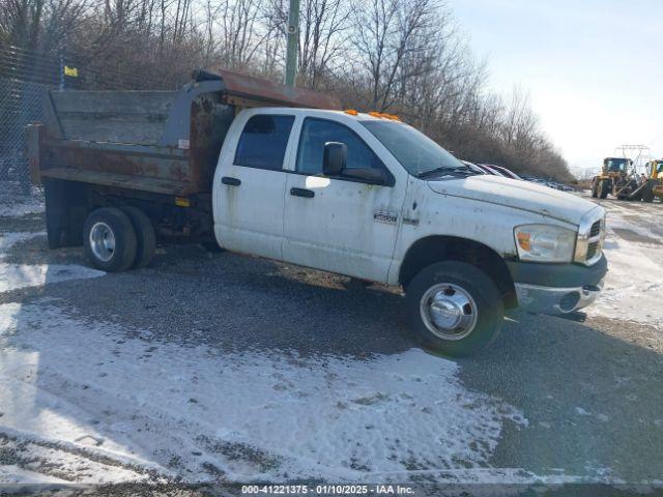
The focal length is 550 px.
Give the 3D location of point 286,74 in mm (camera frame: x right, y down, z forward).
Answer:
(-944, -3655, 11445)

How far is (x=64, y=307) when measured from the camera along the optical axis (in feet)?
17.0

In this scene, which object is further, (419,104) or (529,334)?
(419,104)

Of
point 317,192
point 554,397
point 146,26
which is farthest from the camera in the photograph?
point 146,26

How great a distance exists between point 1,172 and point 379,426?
11744mm

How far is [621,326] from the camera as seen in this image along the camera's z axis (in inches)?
235

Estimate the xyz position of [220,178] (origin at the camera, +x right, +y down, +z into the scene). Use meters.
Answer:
(-1.17, -0.74, 5.76)

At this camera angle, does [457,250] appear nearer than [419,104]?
Yes

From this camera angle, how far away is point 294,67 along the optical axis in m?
11.3

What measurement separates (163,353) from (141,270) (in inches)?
108

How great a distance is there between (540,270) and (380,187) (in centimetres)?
150

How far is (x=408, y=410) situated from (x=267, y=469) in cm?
112

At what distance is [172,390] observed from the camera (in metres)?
3.65

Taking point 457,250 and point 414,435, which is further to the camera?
point 457,250

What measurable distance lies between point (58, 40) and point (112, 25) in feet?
5.58

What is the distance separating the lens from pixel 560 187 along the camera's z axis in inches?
1326

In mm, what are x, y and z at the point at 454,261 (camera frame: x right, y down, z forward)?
(1036, 109, 4613)

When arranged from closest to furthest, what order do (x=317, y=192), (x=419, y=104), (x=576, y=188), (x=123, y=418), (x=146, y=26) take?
(x=123, y=418), (x=317, y=192), (x=146, y=26), (x=419, y=104), (x=576, y=188)

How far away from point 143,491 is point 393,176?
10.3 ft

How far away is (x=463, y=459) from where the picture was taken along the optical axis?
3.15m

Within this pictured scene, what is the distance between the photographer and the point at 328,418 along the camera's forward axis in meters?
3.44

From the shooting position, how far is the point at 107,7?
1588 cm

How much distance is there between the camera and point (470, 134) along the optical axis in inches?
1599
